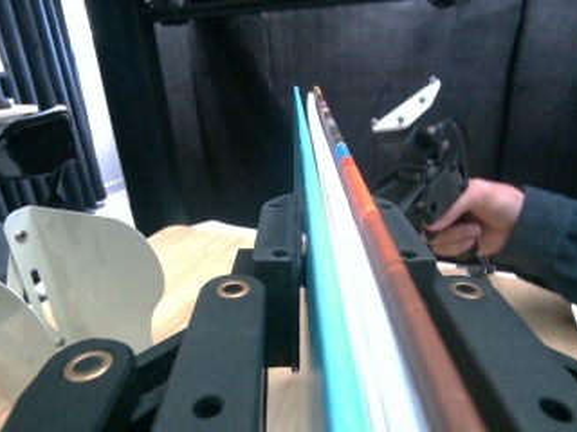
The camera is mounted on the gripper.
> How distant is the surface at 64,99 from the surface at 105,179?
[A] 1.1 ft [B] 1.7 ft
[B]
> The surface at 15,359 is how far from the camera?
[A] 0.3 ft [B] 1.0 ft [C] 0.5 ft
[B]
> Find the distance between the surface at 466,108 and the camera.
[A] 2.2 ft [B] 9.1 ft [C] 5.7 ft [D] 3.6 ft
[D]
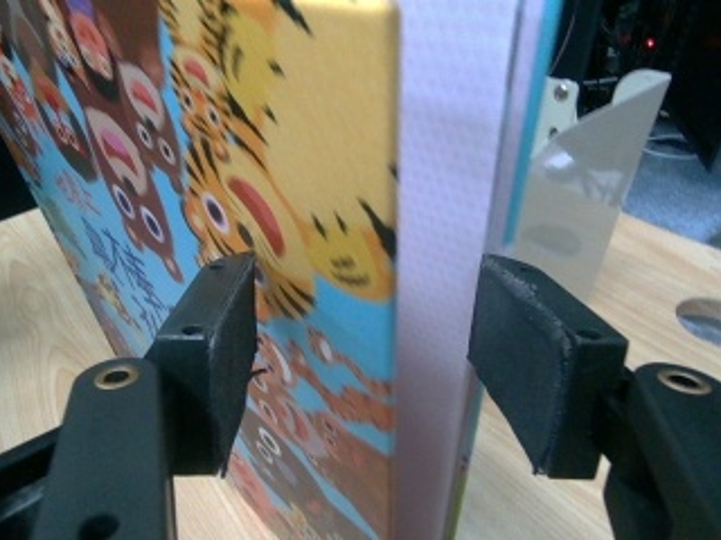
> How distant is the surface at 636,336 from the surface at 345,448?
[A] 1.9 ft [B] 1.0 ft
[B]
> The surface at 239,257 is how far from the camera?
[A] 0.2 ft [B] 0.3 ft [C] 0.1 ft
[B]
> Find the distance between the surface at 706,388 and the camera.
0.2 ft
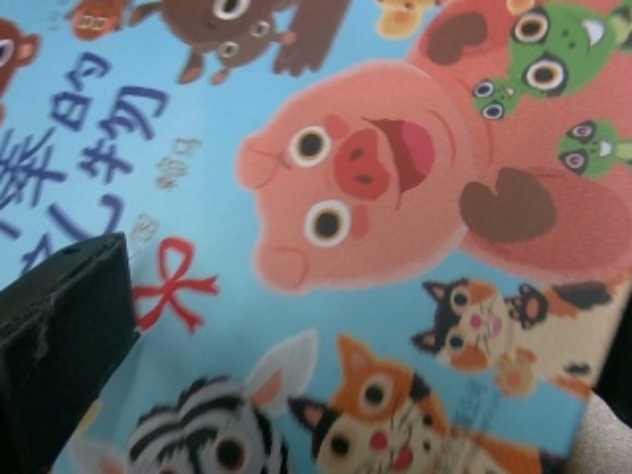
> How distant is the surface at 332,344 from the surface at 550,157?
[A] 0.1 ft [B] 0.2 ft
[B]
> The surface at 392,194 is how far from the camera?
0.3 ft
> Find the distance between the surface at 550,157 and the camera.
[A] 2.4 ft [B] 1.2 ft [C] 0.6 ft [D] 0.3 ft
[D]
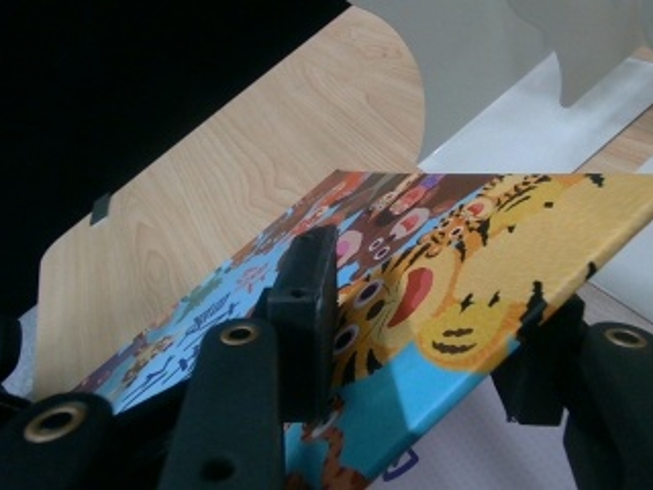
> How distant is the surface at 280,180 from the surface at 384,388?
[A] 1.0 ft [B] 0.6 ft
[A]
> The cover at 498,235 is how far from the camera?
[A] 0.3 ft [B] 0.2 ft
[A]
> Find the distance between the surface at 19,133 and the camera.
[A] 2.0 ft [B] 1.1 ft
[A]
